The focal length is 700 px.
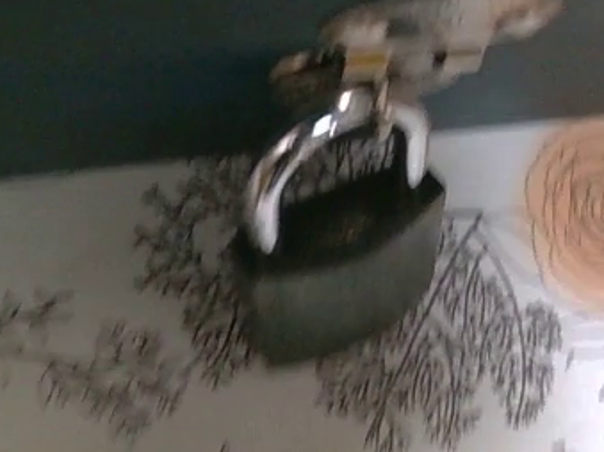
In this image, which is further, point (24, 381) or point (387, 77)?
point (24, 381)

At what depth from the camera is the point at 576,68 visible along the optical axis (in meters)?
0.093

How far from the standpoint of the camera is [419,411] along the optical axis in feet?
0.407

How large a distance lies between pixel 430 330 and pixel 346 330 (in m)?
0.025

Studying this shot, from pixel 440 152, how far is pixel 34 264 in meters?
0.075

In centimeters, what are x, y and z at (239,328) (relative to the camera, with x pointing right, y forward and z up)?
(-1.1, 11.8, -1.8)

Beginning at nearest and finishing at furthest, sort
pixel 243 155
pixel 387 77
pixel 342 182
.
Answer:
pixel 387 77 < pixel 342 182 < pixel 243 155

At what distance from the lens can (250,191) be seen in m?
0.086

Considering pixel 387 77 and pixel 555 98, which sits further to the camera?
pixel 555 98

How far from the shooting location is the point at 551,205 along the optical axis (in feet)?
0.445

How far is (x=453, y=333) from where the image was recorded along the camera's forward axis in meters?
0.128

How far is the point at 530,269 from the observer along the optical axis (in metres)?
0.133

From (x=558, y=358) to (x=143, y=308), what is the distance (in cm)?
7.8

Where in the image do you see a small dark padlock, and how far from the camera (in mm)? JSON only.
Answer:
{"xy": [341, 266], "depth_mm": 93}

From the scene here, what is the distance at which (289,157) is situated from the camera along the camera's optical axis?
8.1cm

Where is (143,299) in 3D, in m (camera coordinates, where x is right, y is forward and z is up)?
(-0.027, 0.115, -0.012)

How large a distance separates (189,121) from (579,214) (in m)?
0.085

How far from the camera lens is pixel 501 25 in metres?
0.066

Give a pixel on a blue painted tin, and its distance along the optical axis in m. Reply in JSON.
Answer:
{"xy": [75, 68], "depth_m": 0.062}
